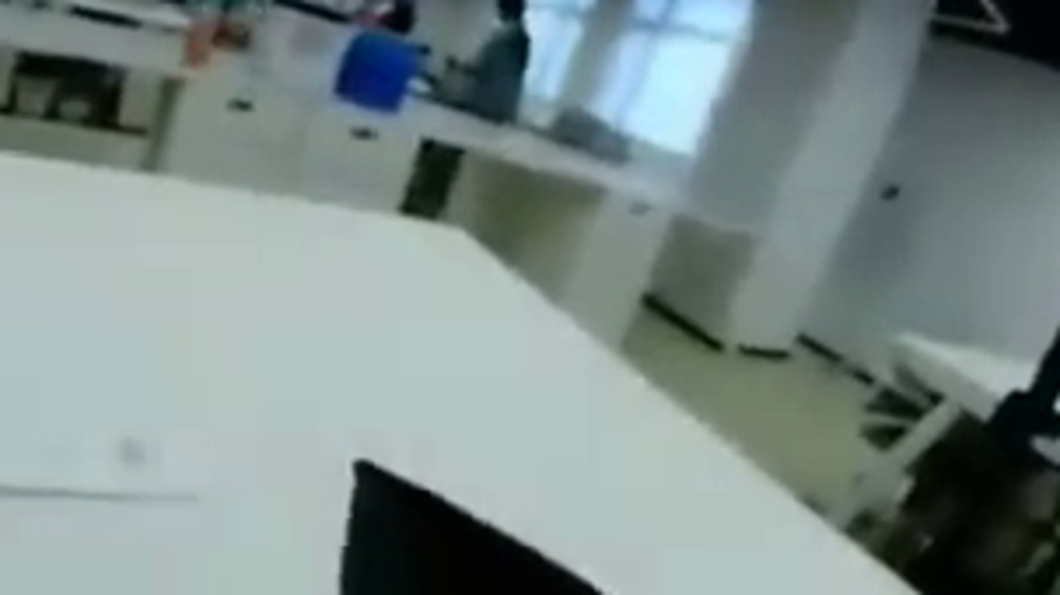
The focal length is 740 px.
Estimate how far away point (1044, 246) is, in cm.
396.2
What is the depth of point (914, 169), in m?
4.541
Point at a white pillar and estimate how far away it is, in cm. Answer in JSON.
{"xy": [844, 26], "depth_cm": 388.2}
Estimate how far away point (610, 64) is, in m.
5.342
